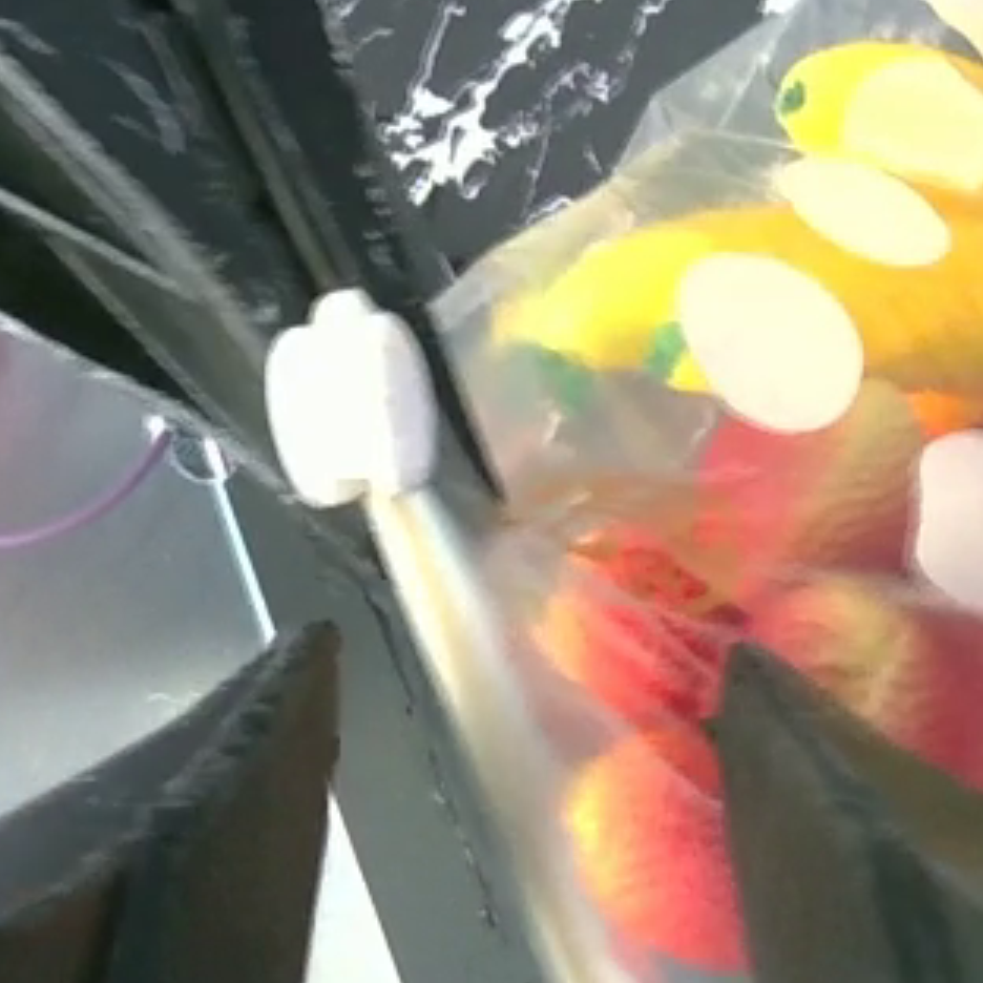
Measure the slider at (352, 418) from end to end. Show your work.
Real size: about 1.9 cm
Edge pixels: (332, 295), (365, 490)
Size in pixels = sqrt((365 - 332)^2 + (490 - 295)^2) = 198 px
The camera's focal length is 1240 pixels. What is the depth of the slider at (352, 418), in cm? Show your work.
Distance from the camera = focal length * real size / size in pixels = 1240 * 1.9 / 198 = 11.9 cm
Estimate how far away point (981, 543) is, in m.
0.165
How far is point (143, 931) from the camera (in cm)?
7.5
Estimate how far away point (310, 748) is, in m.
0.129
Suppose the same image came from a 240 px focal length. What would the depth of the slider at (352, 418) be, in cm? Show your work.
Distance from the camera = focal length * real size / size in pixels = 240 * 1.9 / 198 = 2.3 cm
